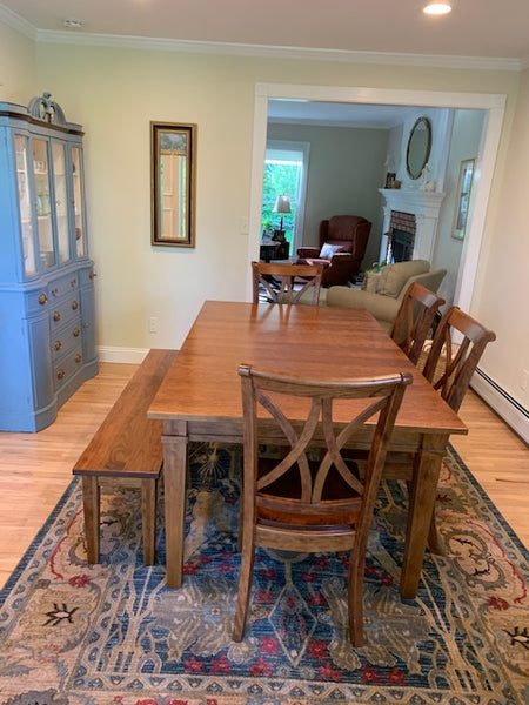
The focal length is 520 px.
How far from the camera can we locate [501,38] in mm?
3191

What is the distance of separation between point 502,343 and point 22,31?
3.91 m

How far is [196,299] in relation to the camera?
13.9ft

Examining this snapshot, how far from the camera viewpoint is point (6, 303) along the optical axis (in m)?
2.89

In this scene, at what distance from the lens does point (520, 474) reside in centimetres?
294

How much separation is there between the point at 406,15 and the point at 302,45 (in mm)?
918

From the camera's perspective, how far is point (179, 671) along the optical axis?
5.35ft

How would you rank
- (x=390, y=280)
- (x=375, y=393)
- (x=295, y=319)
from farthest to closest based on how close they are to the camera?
(x=390, y=280) → (x=295, y=319) → (x=375, y=393)

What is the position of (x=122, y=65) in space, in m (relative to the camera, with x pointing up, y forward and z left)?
(2.05, 3.75, 1.01)

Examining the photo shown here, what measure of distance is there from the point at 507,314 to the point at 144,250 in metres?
2.76

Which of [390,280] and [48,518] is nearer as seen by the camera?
[48,518]

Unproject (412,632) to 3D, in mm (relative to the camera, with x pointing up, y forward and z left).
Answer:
(-973, 1821, -512)

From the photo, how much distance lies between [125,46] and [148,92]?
1.06ft

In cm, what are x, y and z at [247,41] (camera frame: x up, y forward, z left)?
(213, 359, 12)

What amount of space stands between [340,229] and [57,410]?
20.6ft

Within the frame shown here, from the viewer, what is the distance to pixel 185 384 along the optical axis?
183 centimetres

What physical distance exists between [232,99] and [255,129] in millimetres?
269

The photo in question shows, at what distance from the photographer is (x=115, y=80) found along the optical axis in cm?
378

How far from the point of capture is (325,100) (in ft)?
12.6

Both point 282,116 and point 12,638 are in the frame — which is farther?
point 282,116

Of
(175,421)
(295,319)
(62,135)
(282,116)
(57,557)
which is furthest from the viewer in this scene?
(282,116)

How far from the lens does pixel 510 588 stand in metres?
2.07
